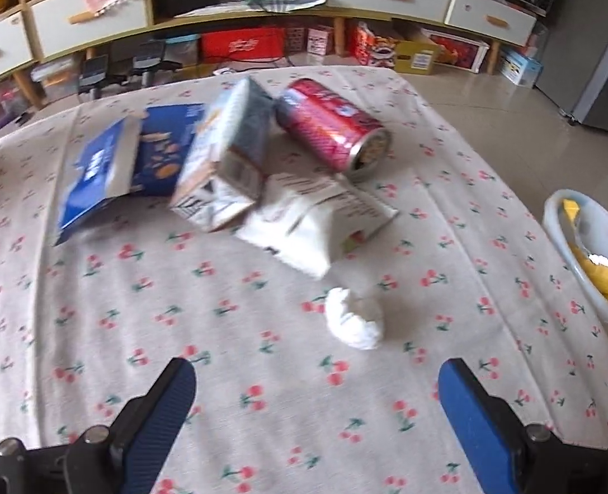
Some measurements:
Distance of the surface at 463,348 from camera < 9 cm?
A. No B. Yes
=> A. No
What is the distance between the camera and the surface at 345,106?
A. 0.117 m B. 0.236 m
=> B. 0.236 m
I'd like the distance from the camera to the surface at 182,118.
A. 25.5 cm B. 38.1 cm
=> A. 25.5 cm
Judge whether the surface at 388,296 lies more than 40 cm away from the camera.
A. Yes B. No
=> B. No
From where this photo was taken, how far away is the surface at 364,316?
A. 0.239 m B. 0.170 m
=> B. 0.170 m
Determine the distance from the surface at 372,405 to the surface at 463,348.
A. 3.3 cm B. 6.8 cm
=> B. 6.8 cm
